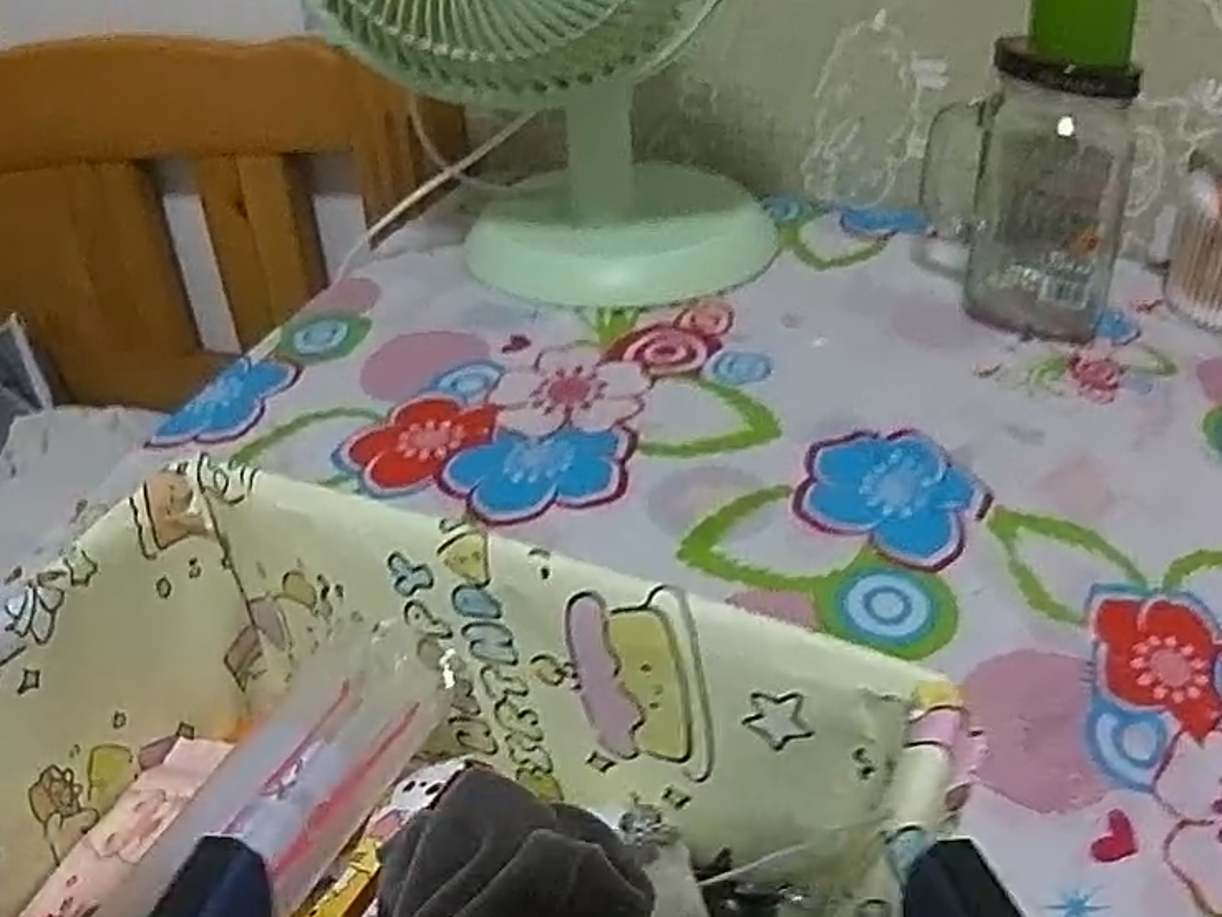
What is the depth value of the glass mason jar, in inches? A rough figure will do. 16
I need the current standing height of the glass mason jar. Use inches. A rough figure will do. 5
